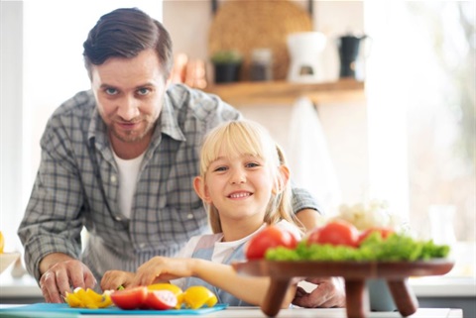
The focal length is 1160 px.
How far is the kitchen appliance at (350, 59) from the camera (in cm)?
313.5
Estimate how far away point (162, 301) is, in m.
1.673
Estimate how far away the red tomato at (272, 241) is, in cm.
147.9
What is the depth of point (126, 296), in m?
1.675
